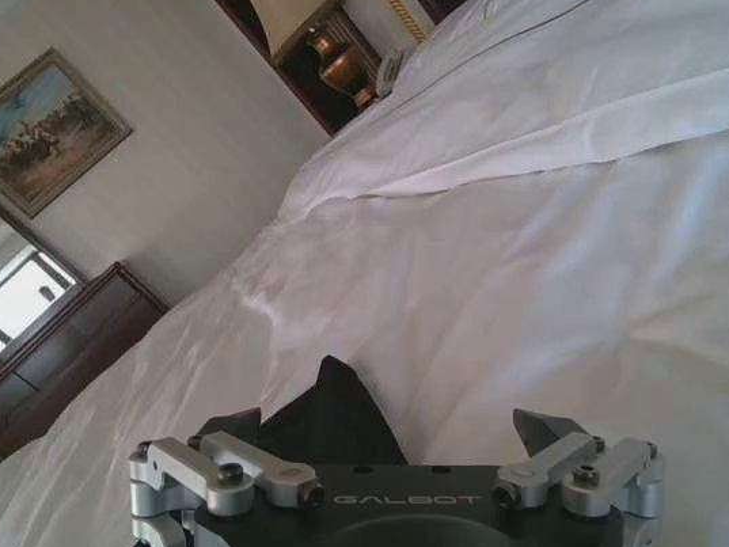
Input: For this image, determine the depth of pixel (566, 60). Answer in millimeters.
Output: about 424 millimeters
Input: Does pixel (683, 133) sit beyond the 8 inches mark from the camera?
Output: yes
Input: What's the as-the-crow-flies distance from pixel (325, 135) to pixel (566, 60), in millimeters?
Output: about 3360 millimeters
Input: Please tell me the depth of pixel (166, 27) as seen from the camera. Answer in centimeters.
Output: about 328.6 centimeters
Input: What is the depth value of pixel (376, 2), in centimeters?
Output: about 224.0 centimeters
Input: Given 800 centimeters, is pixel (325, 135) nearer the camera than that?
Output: yes
